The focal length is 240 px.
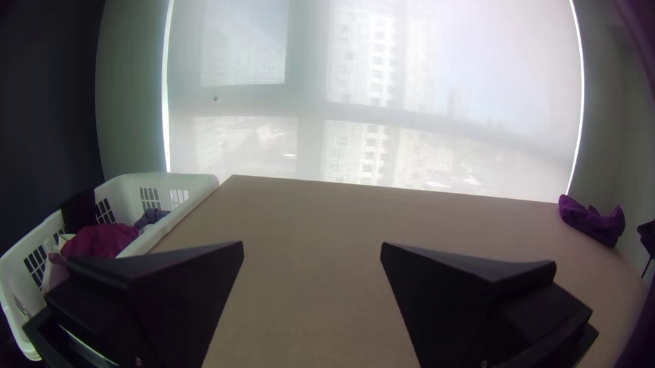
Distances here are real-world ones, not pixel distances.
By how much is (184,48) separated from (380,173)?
833 mm

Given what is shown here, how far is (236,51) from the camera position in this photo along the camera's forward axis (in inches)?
25.51

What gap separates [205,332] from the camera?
2.65 inches

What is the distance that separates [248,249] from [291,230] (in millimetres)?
79

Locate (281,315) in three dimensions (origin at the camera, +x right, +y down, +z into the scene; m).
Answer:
(-0.030, 0.128, 0.212)

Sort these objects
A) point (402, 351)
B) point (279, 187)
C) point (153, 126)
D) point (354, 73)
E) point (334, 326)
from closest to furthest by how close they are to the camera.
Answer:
1. point (402, 351)
2. point (334, 326)
3. point (279, 187)
4. point (354, 73)
5. point (153, 126)

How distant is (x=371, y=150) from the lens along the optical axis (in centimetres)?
72.8

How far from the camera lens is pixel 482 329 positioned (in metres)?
0.041

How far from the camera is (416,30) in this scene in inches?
22.05

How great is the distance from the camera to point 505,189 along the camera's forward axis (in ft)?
2.292

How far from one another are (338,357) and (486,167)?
83.8 cm

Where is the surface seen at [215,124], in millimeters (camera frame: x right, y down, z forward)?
(-329, -223, 749)

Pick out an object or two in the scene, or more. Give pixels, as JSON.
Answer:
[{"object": "purple cloth", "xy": [593, 220]}]

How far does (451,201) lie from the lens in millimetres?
488

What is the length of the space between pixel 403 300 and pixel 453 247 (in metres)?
0.307

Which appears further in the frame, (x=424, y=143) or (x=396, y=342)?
(x=424, y=143)

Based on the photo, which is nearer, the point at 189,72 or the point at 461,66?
the point at 461,66

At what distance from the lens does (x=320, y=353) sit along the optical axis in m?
0.172
